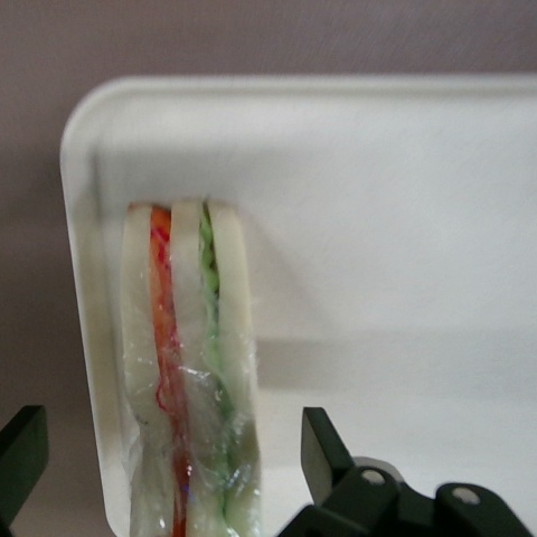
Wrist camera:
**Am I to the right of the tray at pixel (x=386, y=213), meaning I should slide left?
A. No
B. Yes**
A

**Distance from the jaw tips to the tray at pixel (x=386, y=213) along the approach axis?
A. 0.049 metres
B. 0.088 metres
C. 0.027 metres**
C

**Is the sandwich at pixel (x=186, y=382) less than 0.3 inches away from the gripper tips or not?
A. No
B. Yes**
A

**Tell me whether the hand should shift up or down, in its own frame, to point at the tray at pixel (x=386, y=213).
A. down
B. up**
B

